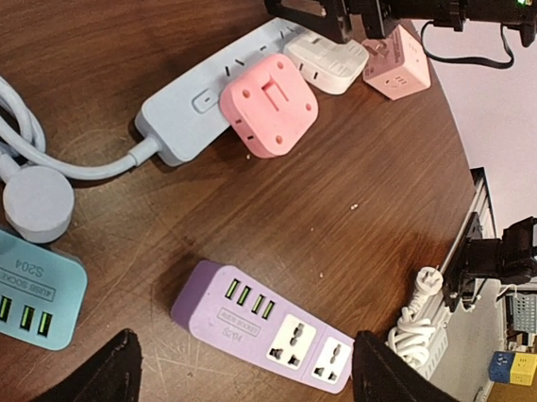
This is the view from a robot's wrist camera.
Q1. Is the white plug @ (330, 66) or the pink adapter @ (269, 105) located closer to the gripper's fingertips?
A1. the pink adapter

Q2. Compared with the pink adapter, is the light blue power strip closer to the camera or farther from it?
A2. closer

Q3. Is the white plug down or up from the light blue power strip as it appears in the image?
A3. up

Q4. To reach the light blue power strip, does the pink adapter need to go left or right, judging by the image?
A4. left

